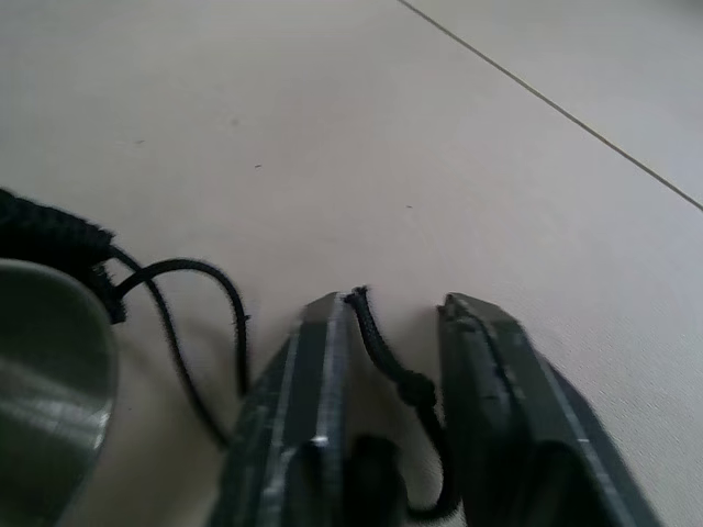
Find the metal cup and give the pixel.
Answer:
(44, 385)

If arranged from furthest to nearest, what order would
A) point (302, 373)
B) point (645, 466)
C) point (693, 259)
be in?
point (693, 259)
point (645, 466)
point (302, 373)

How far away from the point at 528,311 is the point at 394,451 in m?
0.047

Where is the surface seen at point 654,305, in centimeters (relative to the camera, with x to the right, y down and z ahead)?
(7.6, 1.0, 10.6)

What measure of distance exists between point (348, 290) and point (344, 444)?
0.046m

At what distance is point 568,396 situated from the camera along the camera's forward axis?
2.53 inches

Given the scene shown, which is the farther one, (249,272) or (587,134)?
(587,134)

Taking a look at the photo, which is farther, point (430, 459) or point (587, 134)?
point (587, 134)

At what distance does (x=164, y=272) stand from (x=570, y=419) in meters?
0.084

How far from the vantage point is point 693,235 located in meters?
0.117

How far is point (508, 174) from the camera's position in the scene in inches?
4.85

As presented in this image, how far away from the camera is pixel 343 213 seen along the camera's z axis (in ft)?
0.384

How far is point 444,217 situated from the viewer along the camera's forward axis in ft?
0.384

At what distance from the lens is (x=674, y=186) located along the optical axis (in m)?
0.124

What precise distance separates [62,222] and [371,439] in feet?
0.245

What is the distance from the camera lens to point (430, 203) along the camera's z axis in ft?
0.392

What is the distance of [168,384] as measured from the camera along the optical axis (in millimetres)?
86

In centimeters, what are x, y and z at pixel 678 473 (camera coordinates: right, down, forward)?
(6.9, 4.4, 8.8)
